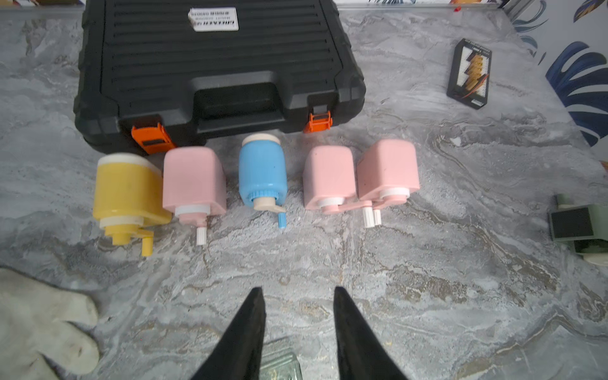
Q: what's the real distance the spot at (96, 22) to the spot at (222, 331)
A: 400 millimeters
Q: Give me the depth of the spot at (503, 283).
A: 314 millimeters
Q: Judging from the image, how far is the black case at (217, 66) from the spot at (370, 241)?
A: 306 millimeters
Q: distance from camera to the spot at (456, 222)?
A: 334 millimeters
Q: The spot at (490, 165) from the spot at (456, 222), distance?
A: 133 millimeters
